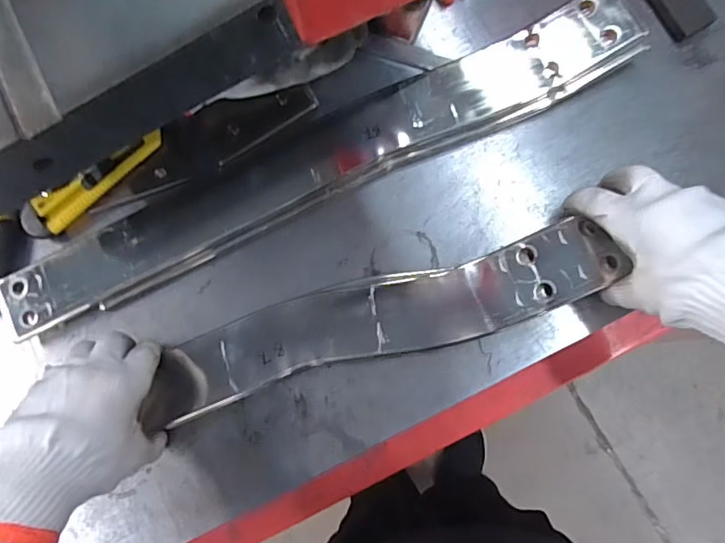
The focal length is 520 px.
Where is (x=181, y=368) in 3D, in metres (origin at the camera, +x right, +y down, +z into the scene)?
(-0.158, 0.085, 0.451)

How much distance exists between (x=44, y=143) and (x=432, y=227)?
0.948 ft

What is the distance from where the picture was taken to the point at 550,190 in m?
0.433

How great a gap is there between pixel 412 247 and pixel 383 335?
0.080m

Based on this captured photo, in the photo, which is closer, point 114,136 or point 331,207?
point 114,136

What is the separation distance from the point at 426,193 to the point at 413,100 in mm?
80

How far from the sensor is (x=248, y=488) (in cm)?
42.4

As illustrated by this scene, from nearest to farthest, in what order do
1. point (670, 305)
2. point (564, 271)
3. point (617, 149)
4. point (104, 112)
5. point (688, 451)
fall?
1. point (670, 305)
2. point (104, 112)
3. point (564, 271)
4. point (617, 149)
5. point (688, 451)

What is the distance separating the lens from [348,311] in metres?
0.418

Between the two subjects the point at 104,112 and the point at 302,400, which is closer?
the point at 104,112

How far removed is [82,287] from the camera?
1.473 ft

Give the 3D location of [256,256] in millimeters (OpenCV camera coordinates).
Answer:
(-92, -13, 452)

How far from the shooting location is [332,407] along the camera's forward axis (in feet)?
1.392

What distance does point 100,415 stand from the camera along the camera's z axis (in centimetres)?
34.1

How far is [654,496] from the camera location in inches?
47.73

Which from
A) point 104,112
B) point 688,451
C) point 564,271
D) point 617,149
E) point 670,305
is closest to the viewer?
point 670,305

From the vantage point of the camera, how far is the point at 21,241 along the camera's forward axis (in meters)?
0.470

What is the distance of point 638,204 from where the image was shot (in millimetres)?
343

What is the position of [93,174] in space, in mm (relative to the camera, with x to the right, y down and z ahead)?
(-235, -85, 459)

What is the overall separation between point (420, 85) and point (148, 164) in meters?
0.250

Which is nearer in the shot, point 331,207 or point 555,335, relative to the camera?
point 555,335

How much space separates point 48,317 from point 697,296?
1.593ft

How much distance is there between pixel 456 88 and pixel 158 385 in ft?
1.196
